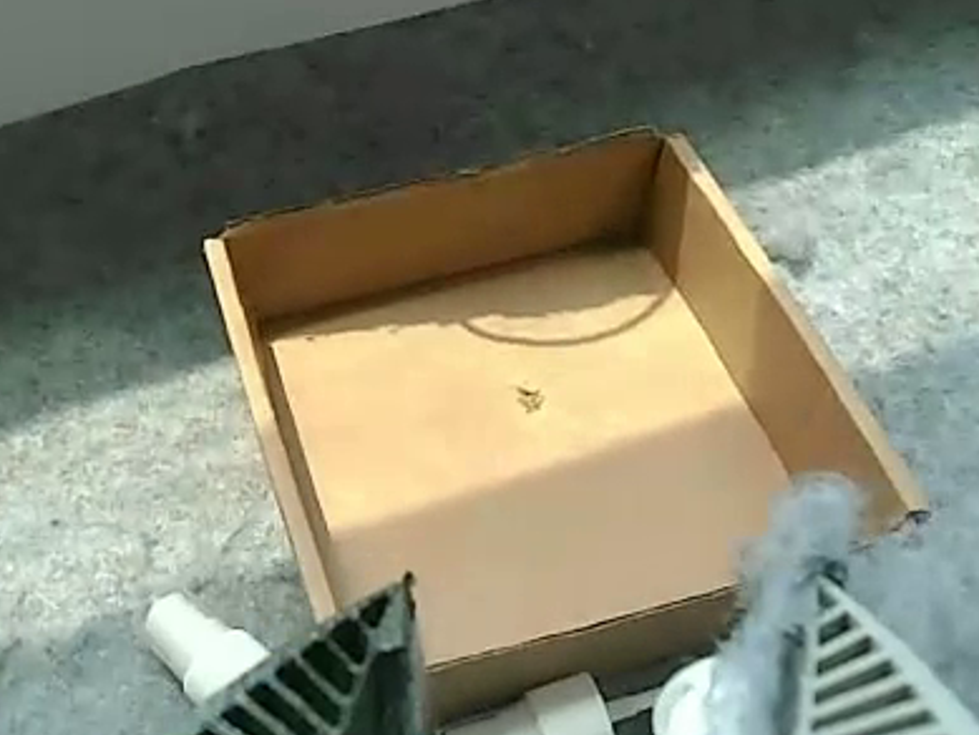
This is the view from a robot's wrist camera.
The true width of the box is 15.0 cm.
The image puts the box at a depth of 33.9 cm.
